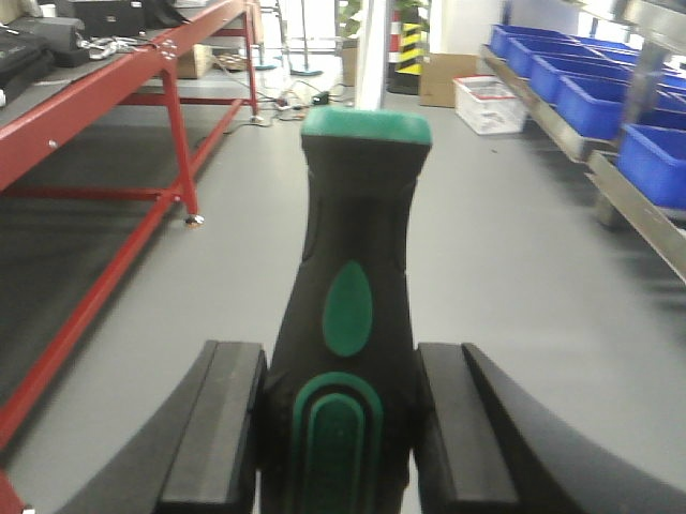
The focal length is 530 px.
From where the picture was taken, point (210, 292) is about 1.9 metres away.
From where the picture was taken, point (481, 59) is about 3.7 metres away.
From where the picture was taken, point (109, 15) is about 1.8 metres away.
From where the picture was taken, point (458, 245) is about 2.2 metres away.
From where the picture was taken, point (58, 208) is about 2.4 metres away.
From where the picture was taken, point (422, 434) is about 0.1 metres away.
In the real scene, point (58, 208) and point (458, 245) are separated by 1.8 metres, point to point.
